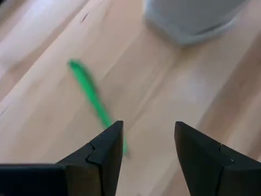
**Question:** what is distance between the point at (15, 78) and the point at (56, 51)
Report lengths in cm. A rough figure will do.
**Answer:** roughly 6 cm

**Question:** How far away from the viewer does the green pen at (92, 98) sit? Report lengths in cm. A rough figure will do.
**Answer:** roughly 23 cm

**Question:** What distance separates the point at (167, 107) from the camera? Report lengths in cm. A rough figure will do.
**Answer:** roughly 23 cm

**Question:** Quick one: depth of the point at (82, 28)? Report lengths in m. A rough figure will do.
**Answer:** roughly 0.25 m

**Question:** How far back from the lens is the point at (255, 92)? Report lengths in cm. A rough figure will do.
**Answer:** roughly 23 cm

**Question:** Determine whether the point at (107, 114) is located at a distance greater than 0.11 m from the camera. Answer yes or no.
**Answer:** yes

